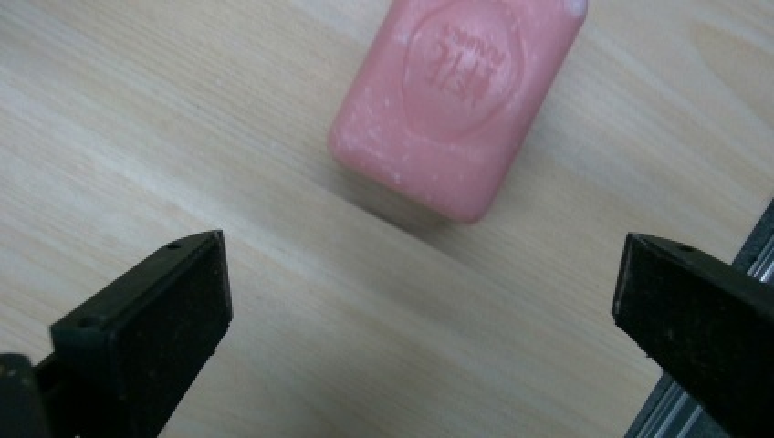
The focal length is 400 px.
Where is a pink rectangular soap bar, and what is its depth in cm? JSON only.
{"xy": [457, 101], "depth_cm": 11.2}
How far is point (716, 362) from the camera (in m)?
0.065
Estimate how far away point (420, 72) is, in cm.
11.1
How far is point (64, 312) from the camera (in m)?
0.145
